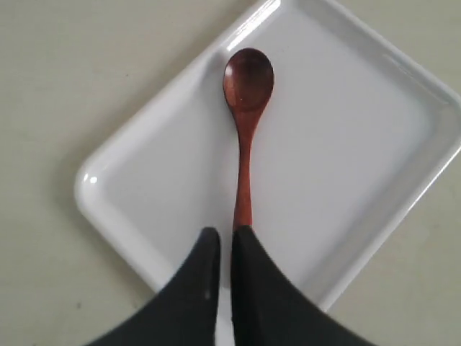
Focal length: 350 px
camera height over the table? It's 10.4 in up.
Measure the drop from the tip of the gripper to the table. The drop is 5.5 in.
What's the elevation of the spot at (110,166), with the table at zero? It's 0.0 in up.
